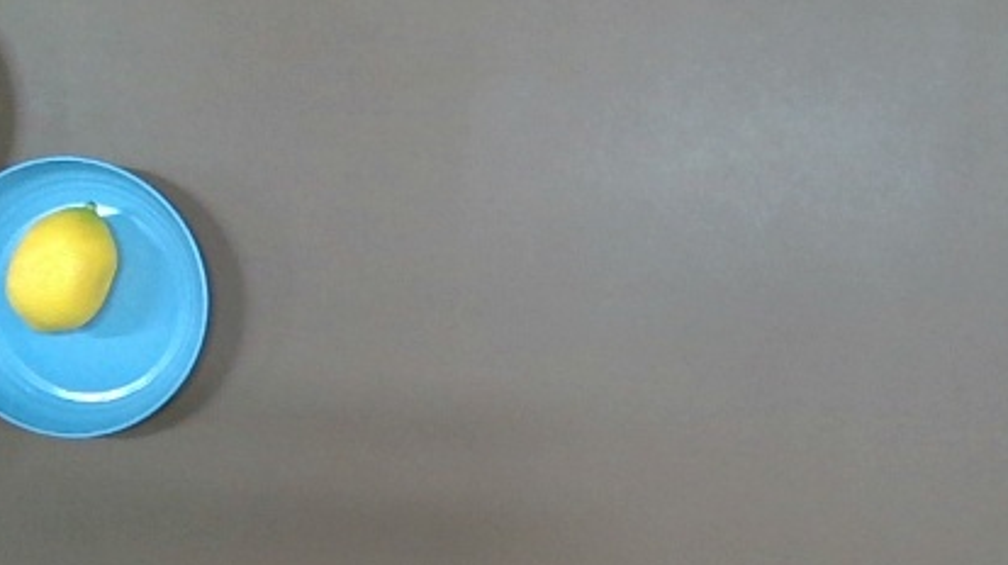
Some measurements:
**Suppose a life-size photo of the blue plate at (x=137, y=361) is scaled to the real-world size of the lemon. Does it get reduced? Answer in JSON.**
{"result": "yes"}

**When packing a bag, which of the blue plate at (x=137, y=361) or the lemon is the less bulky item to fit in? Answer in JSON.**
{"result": "the lemon"}

